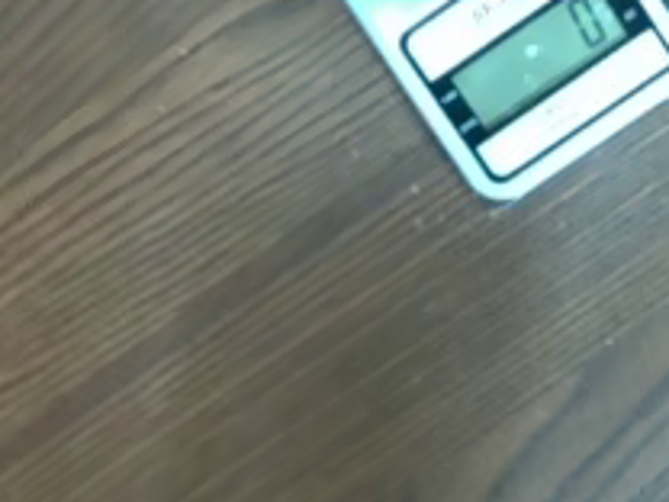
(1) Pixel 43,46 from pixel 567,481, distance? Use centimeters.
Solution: Approximately 22.4 cm.
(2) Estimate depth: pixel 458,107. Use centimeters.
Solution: I'd say 31.8 cm.
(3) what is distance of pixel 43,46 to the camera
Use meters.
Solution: Maybe 0.351 m.
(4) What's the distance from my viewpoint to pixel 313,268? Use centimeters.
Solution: 34.7 cm, roughly.
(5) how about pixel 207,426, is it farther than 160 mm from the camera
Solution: Yes
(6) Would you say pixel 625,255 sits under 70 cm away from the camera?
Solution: Yes
